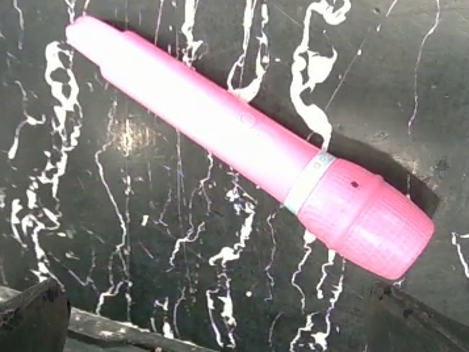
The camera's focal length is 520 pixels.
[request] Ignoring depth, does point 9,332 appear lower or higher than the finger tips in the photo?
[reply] Lower.
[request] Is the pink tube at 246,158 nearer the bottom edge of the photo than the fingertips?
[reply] No.
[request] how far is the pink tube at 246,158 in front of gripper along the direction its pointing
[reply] Roughly 12.2 cm.
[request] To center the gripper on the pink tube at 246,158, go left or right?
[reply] right
